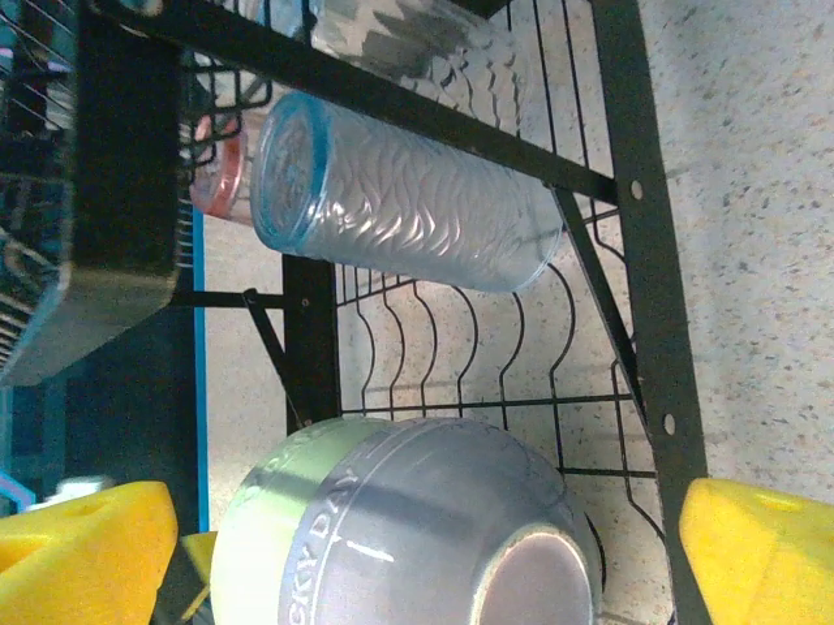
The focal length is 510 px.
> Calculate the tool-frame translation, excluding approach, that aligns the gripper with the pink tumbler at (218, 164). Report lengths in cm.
Move the gripper 10.9 cm to the left and 2.6 cm up.
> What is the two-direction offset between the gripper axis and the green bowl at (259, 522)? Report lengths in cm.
The in-plane displacement from the gripper axis to the green bowl at (259, 522) amounts to 7.6 cm to the left and 11.8 cm down.
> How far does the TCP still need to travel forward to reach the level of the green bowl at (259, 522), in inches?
Approx. 4.0 in.
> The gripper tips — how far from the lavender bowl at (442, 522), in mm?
About 102 mm.
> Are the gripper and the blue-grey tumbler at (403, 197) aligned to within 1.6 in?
yes
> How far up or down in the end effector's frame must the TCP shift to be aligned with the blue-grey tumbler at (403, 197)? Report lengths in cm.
Move the gripper 2.3 cm up.
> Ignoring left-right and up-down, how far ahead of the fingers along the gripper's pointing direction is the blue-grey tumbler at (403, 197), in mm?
146 mm from the fingertips.
